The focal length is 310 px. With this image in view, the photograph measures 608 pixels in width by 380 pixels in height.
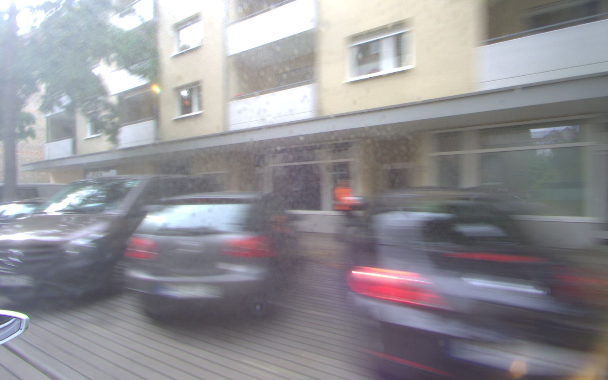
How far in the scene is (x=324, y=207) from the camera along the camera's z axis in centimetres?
1018

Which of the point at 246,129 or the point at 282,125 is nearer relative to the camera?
the point at 282,125

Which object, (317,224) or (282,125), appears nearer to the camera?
(282,125)

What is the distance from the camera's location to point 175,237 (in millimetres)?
3243

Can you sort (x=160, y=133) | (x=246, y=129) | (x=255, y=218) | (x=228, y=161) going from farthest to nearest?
(x=160, y=133), (x=228, y=161), (x=246, y=129), (x=255, y=218)

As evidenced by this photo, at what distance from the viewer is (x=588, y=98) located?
18.9 ft

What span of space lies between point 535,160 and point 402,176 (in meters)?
3.59

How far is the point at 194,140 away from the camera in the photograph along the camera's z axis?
11.5m

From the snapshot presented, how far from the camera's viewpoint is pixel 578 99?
19.1 feet

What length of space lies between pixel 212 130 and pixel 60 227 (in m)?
9.25

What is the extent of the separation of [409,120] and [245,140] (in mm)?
5207

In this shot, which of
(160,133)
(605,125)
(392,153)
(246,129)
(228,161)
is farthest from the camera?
(160,133)

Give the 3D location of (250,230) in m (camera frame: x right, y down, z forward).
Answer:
(-0.57, 0.35, 3.30)

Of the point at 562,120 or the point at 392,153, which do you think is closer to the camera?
the point at 562,120

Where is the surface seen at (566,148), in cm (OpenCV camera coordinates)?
(592, -103, 704)

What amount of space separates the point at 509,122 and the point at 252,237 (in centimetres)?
736

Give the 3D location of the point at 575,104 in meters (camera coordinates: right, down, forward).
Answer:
(5.35, -1.73, 6.13)

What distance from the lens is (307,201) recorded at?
10722 millimetres

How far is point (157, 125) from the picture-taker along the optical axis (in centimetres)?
1485

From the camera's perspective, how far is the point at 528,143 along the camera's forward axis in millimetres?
7421

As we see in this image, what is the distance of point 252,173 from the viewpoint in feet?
42.8

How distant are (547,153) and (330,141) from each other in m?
5.67

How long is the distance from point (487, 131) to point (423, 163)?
1.70m
